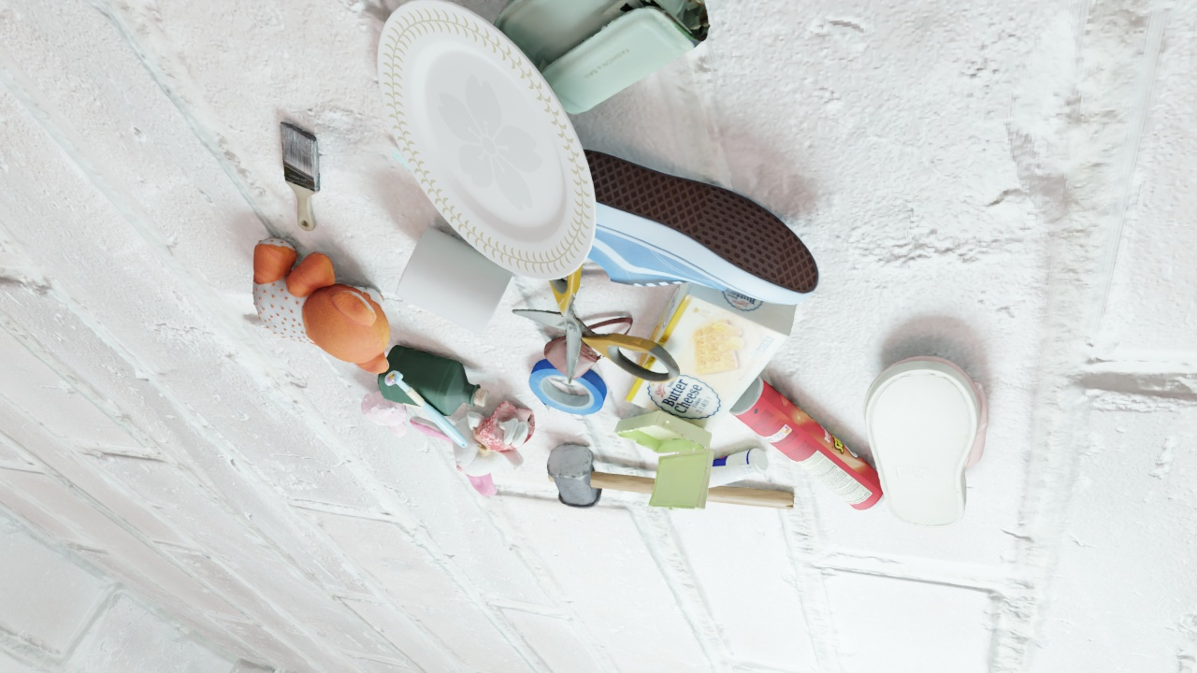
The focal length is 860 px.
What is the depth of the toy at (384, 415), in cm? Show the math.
Opposite edges: (362, 399), (407, 424)
Actual span across the view ~ 7.1 cm
Span in pixels = sqrt((407 - 362)**2 + (424 - 399)**2) = 51 px
Depth = focal length * actual span / span in pixels = 860 * 7.1 / 51 = 119.7 cm
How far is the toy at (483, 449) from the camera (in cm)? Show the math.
Opposite edges: (415, 416), (494, 495)
Actual span across the view ~ 14.8 cm
Span in pixels = sqrt((494 - 415)**2 + (495 - 416)**2) = 112 px
Depth = focal length * actual span / span in pixels = 860 * 14.8 / 112 = 113.6 cm
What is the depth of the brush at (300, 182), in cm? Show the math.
Opposite edges: (298, 126), (306, 231)
Actual span across the view ~ 10.8 cm
Span in pixels = sqrt((306 - 298)**2 + (231 - 126)**2) = 105 px
Depth = focal length * actual span / span in pixels = 860 * 10.8 / 105 = 88.5 cm
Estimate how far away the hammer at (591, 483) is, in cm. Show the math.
Opposite edges: (548, 455), (790, 508)
Actual span across the view ~ 32.7 cm
Span in pixels = sqrt((790 - 548)**2 + (508 - 455)**2) = 248 px
Depth = focal length * actual span / span in pixels = 860 * 32.7 / 248 = 113.4 cm
